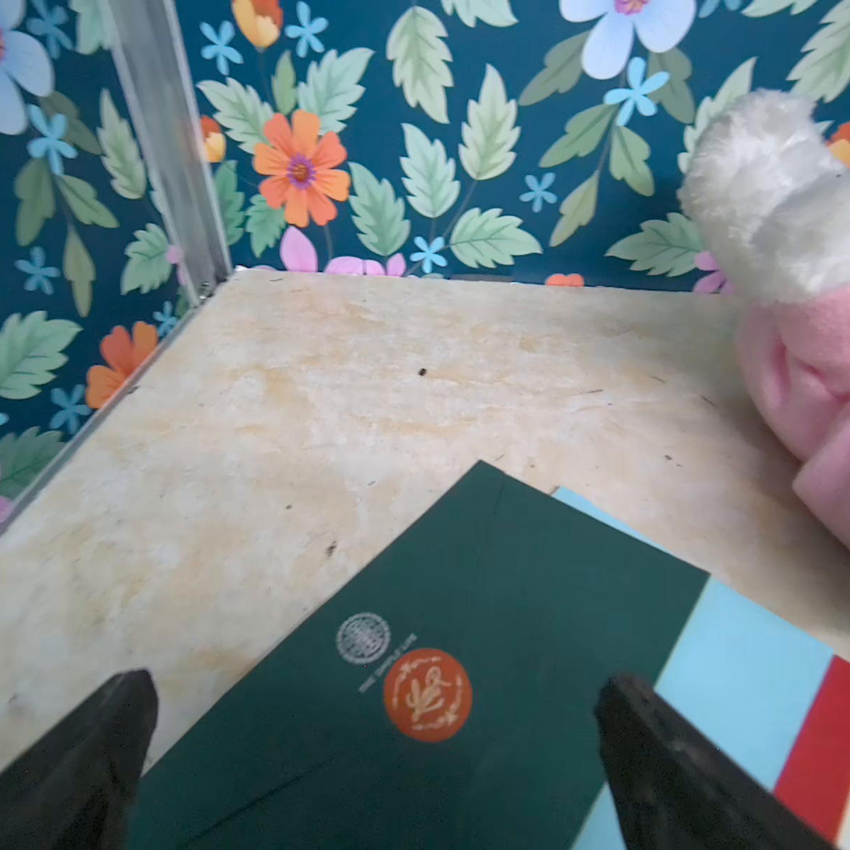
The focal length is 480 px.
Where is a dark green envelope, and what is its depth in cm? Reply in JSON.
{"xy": [509, 582], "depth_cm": 20.6}
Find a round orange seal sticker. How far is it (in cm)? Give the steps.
Position in the image: (428, 692)
Edge pixels: (384, 695), (472, 695)
Size in the image = 472 − 384 = 88 px
Actual size ≈ 3.2 cm
Distance = focal length × actual size ÷ size in the image = 480 × 3.2 ÷ 88 = 17.5 cm
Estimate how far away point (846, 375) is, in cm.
18.6
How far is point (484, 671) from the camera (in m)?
0.180
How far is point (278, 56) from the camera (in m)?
0.348
